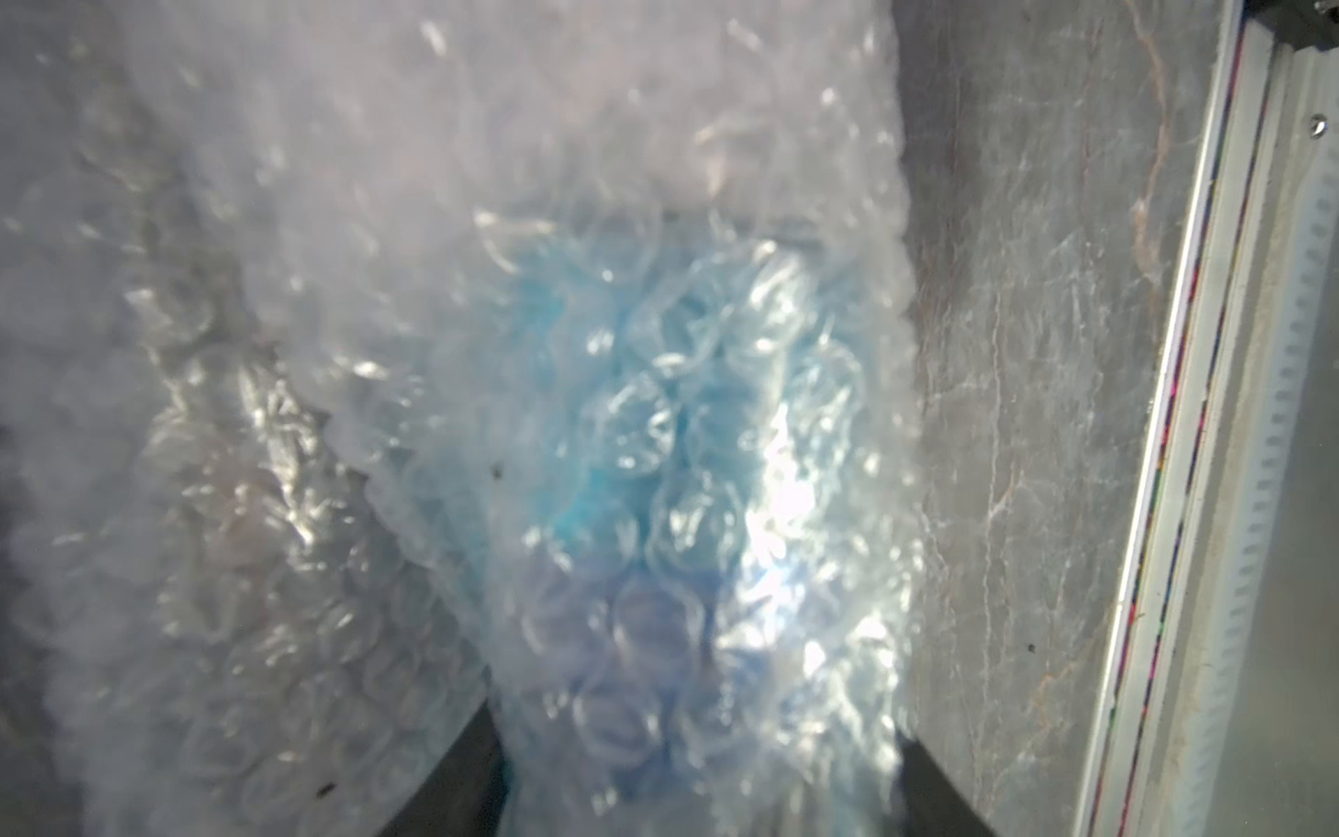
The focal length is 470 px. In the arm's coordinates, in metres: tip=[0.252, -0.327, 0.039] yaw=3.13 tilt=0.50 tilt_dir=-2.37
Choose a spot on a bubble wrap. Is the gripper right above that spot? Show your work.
Bubble wrap: pixel (267, 672)
Going straight down, the gripper lands at: (640, 622)
Gap right in the picture ≈ -0.072 m
Gap up in the picture ≈ 0.006 m, after correcting for the viewing angle (in raw pixels, the point is below the landing spot)
Picture right, in the arm's axes = (cos(yaw), sin(yaw)) = (cos(3.13), sin(3.13)) = (-1.000, 0.012)
Picture up, in the arm's axes = (-sin(yaw), cos(yaw)) = (-0.012, -1.000)
Move = gap right × picture right + gap up × picture up = -0.072 × (-1.000, 0.012) + 0.006 × (-0.012, -1.000) = (0.072, -0.007) m
Goal = tip + move = (0.252, -0.327) + (0.072, -0.007) = (0.324, -0.334) m
Distance to move = √(0.072² + (-0.007)²) = 0.072 m
Lined up (within 0.02 m)? 0.072 ≥ 0.02, so no
